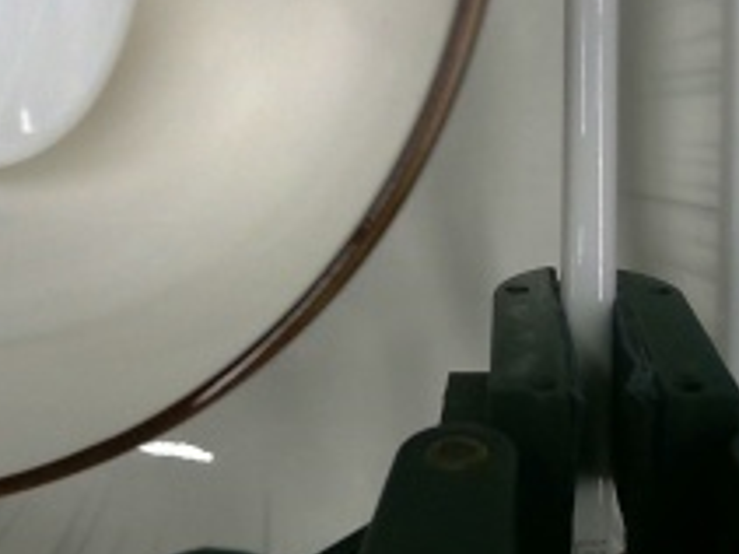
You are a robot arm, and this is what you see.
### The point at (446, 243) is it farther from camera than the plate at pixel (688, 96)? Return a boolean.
True

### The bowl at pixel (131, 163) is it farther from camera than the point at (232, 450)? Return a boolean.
False

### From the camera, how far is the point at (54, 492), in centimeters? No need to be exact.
Roughly 14 cm.

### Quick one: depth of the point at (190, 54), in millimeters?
About 120 mm from the camera.

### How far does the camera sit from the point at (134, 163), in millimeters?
Around 123 mm.

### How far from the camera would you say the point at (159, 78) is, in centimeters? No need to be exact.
12 cm, roughly.

